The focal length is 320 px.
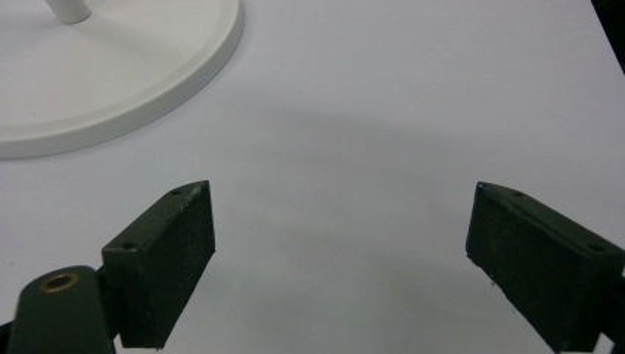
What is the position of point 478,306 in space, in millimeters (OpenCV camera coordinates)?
(60, 47, 115)

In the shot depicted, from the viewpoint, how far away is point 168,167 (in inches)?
5.77

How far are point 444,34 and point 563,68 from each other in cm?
7.1

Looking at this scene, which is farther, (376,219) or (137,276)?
(376,219)

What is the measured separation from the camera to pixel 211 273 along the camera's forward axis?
0.395ft

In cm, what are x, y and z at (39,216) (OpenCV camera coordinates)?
(-11.4, 1.7, 13.3)

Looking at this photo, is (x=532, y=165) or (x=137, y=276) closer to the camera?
(x=137, y=276)

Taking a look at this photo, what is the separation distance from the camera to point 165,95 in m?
0.161

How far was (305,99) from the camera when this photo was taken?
0.557 ft

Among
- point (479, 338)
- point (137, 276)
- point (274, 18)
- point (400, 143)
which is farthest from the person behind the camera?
point (274, 18)

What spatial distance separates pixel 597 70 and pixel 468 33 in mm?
75

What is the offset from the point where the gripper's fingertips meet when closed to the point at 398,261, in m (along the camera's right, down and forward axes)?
(0.025, 0.026, 0.011)

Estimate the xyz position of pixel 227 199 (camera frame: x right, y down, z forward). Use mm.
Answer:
(-36, 10, 138)

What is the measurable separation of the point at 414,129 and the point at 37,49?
0.215 metres

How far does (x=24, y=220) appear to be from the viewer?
13.2cm

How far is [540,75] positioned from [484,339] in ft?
0.501

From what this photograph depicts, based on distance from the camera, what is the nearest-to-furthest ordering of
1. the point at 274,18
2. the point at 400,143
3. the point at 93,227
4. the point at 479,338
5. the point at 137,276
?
the point at 137,276
the point at 479,338
the point at 93,227
the point at 400,143
the point at 274,18

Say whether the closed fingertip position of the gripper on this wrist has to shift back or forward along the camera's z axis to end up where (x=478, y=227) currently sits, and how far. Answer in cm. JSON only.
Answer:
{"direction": "back", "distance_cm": 2.5}

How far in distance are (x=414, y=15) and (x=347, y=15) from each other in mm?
45

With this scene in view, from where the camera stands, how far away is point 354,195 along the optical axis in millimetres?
139

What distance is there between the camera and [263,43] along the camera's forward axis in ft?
0.642

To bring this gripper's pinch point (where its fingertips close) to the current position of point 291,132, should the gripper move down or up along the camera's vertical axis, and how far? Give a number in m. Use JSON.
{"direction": "up", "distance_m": 0.028}

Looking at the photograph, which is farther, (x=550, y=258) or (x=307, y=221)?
(x=307, y=221)

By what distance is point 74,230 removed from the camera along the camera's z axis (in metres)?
0.130

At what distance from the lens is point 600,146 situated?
0.154 m

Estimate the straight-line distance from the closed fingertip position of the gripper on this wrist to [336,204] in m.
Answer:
0.025

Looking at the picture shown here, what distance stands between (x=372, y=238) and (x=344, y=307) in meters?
0.029
